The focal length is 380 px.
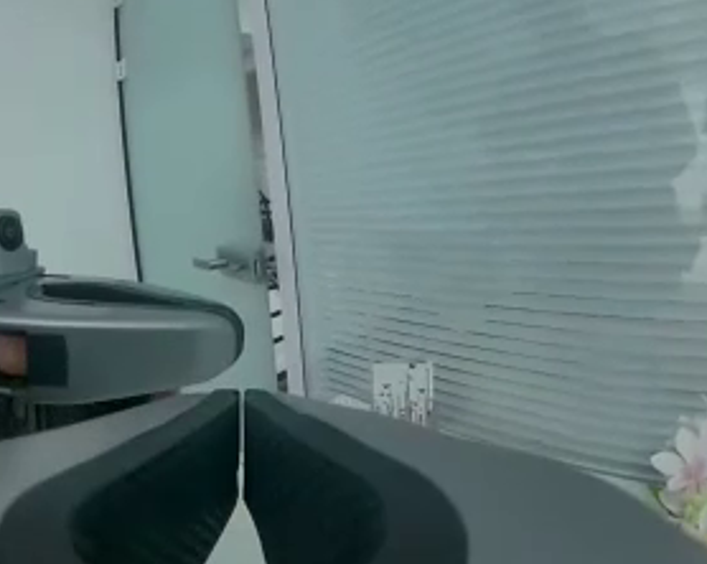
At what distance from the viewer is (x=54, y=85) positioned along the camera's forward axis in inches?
40.64

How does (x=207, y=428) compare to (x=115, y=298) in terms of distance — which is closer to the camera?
(x=207, y=428)

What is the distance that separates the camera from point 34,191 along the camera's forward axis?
1.063 meters

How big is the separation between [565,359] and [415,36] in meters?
0.527

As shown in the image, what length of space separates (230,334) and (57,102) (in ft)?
5.144

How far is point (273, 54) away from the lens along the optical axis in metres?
0.705

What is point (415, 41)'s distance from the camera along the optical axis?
54.2cm

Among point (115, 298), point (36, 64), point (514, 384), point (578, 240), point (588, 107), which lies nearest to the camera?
point (115, 298)

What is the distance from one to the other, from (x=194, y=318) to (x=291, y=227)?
68.9 centimetres

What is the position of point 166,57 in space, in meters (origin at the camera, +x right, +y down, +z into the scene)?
(-0.548, -0.685, 0.935)

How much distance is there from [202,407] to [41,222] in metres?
1.512

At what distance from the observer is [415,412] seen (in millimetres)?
633

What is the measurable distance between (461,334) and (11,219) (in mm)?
623

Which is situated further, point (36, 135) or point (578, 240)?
point (36, 135)

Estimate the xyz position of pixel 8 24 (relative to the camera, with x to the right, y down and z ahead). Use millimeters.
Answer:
(-1253, -943, 828)

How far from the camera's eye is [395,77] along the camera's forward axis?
1.911 ft

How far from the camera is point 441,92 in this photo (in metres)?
0.550

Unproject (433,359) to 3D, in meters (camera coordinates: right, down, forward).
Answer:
(0.138, 0.133, 0.689)

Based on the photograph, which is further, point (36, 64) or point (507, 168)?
point (36, 64)

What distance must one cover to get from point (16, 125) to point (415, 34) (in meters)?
1.404

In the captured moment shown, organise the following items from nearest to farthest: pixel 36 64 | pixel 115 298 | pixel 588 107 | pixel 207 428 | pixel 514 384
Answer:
pixel 207 428, pixel 115 298, pixel 588 107, pixel 514 384, pixel 36 64

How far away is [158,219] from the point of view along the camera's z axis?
118.8 cm

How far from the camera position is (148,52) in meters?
1.007
